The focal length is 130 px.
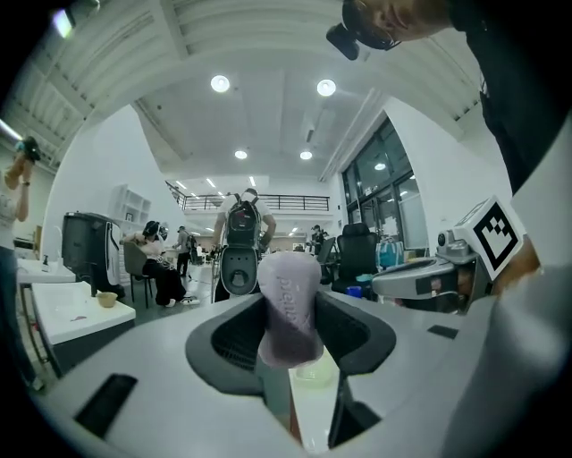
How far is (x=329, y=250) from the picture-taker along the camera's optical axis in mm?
1560

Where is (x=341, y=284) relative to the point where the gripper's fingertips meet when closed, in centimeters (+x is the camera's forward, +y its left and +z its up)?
(107.7, -53.0, -48.7)

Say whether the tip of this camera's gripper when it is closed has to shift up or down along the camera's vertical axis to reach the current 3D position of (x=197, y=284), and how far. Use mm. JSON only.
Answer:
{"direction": "down", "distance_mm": 1149}

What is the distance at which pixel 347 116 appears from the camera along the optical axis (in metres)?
3.417

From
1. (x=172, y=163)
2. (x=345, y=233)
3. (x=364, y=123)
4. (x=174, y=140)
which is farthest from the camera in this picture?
(x=172, y=163)

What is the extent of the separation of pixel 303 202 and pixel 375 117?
14.744ft

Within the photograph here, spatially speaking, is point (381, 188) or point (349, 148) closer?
point (381, 188)

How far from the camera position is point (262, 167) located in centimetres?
637.6

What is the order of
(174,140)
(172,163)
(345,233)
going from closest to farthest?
(345,233) < (174,140) < (172,163)

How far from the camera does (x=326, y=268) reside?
1.526 metres

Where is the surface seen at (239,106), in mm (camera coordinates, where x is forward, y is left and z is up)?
(3342, 1507, 3936)

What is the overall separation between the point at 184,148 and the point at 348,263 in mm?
7239

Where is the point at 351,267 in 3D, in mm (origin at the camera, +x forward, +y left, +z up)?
(1457, -770, -449)

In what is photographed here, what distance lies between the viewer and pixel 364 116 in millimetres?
3027

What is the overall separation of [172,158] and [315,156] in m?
6.749

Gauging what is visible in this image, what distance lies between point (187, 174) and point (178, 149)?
1458 mm

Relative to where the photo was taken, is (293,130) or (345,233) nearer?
(345,233)

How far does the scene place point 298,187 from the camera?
22.068ft

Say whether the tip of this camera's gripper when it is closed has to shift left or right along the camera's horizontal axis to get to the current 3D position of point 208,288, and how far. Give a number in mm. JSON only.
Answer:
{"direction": "left", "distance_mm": 1491}

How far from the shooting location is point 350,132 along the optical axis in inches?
145.44

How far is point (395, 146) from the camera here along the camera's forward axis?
2777mm

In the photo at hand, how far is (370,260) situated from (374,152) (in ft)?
13.555

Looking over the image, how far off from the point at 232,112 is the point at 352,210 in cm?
568.3

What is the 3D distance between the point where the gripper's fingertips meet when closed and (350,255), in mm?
1626

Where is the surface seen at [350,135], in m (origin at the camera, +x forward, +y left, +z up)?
(3.817, -2.221, 3.194)

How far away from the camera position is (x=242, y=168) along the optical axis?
631.8 cm
